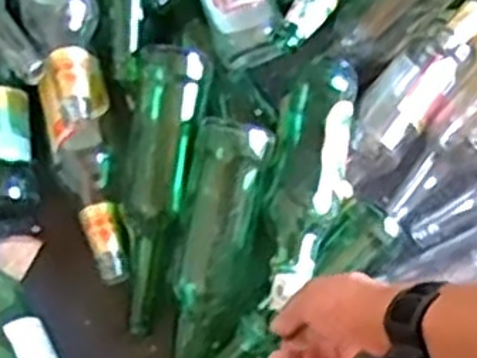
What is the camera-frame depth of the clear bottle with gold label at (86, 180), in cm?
84.6
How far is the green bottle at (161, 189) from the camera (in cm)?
84.4
